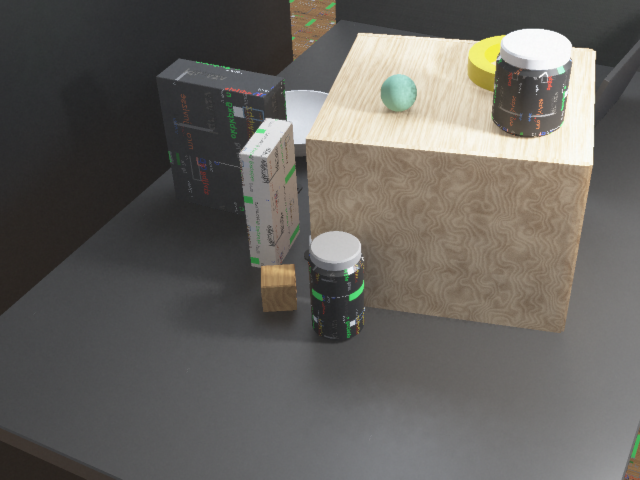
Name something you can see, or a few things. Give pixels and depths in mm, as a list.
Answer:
- cube (278,288): 1114 mm

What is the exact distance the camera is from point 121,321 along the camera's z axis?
3.726 feet

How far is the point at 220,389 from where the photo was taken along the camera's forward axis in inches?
40.78

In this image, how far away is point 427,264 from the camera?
3.521 ft

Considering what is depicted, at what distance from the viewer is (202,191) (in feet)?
4.308

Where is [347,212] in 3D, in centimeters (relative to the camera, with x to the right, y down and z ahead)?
(3.2, -3.2, 105.6)

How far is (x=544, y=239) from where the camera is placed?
101.0 cm

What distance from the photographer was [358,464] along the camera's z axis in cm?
94.3

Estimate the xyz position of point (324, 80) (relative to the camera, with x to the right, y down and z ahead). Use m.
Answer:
(0.008, -0.291, 1.631)

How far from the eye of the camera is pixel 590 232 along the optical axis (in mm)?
1242

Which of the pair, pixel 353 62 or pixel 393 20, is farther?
pixel 393 20

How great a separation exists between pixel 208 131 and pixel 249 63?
611 mm

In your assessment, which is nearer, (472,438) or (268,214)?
(472,438)

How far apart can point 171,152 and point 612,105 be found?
742mm

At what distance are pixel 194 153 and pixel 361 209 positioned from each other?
33.4 centimetres

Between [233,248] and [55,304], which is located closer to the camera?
[55,304]

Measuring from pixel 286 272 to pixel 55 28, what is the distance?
514mm

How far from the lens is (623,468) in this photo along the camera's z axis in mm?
925
